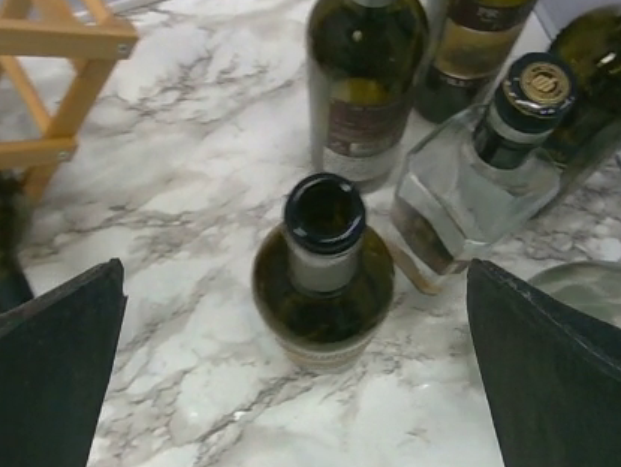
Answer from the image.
1. Depth to point <57, 147>, please.
[A] 248mm [B] 417mm
B
2. Depth to point <193, 331>, please.
[A] 297mm [B] 758mm [C] 1211mm [D] 475mm
D
3. Depth to point <12, 367>, please.
[A] 99mm [B] 45mm
A
4. Depth to point <111, 349>, please.
[A] 776mm [B] 253mm [C] 443mm [D] 145mm
D
5. Depth to point <485, 27>, please.
[A] 688mm [B] 1251mm [C] 2276mm [D] 378mm
D
6. Depth to point <208, 135>, please.
[A] 255mm [B] 524mm
B
7. Point <222, 156> — depth?
[A] 518mm [B] 236mm [C] 349mm [D] 769mm
A
